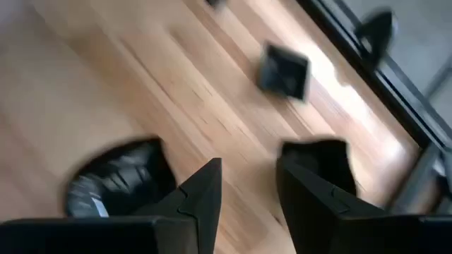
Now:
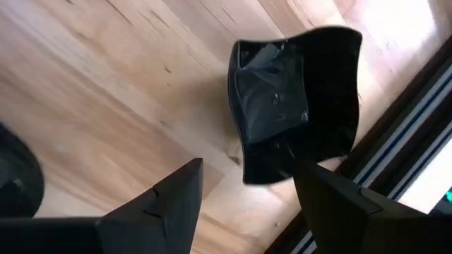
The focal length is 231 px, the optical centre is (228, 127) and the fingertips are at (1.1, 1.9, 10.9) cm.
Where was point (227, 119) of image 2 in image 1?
[273, 189]
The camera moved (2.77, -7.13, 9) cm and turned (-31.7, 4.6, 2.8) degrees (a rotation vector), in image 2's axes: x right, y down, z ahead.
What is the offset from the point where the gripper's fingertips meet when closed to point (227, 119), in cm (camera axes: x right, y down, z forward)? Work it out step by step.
In image 1: (273, 189)
Lens distortion: small
With the camera's turn undone = (273, 189) rotated by (31.7, -4.6, -2.8) degrees = (254, 56)
Parallax in y = 56 - 119 = -63 px
Pixels from centre = 56 - 127 = -71 px
Depth = (focal length * move down - pixels from centre * move ahead) / parallax = (231 * (-7.13) - (-71) * 9) / (-63) = (-1647.03 - (-639)) / (-63) = -1008.03 / (-63) = 16.0 cm
Right of the camera = (x - centre x) * depth / focal length = (227 - 228) * 16.0 / 231 = -0.1 cm
Down from the camera = (y - centre y) * depth / focal length = (119 - 127) * 16.0 / 231 = -0.6 cm
From the fingertips = (right, down, depth) - fingertips = (-0.1, -0.6, 16.0) - (1.1, 1.9, 10.9) = (-1.2, -2.5, 5.1) cm
If I closed now, would that point be between the fingertips? no
